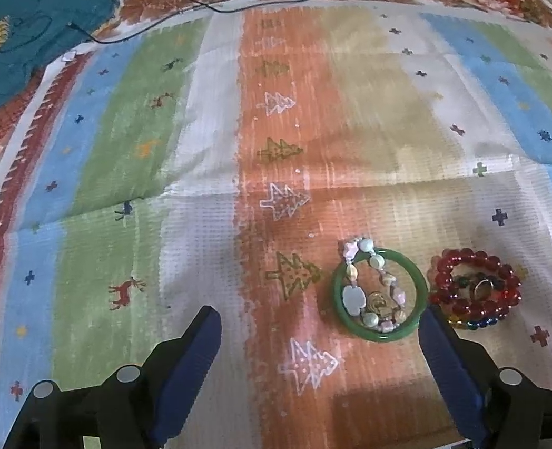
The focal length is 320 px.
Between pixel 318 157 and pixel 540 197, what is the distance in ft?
0.75

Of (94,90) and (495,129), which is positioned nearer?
(495,129)

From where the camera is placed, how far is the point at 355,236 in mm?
249

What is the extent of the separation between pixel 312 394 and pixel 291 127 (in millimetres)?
245

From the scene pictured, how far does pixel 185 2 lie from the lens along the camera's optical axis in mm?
530

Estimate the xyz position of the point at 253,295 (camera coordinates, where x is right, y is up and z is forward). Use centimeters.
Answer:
(-1.7, -5.1, 23.0)

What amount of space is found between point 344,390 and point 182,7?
67.4 centimetres

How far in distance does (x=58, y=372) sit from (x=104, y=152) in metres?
0.24

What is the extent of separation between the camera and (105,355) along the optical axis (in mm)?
213

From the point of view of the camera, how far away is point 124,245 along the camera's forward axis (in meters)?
0.26

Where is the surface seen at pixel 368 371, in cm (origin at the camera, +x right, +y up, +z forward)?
(6.1, -10.0, 19.8)

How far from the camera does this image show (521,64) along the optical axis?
37.5cm

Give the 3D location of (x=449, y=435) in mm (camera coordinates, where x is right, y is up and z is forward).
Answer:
(92, -118, 132)

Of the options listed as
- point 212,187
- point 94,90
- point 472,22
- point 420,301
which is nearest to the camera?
point 420,301

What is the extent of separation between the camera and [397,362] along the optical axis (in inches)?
7.82

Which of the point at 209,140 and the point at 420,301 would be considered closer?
the point at 420,301

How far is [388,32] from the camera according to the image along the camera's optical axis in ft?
1.35

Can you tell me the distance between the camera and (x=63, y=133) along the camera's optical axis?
0.36 meters

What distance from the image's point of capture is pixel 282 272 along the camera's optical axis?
0.24 m

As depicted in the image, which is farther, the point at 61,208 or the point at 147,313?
the point at 61,208

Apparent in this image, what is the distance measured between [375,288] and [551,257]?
0.17m

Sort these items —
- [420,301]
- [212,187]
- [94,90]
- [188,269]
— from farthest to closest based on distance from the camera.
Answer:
[94,90] → [212,187] → [188,269] → [420,301]

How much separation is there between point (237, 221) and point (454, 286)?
181 millimetres
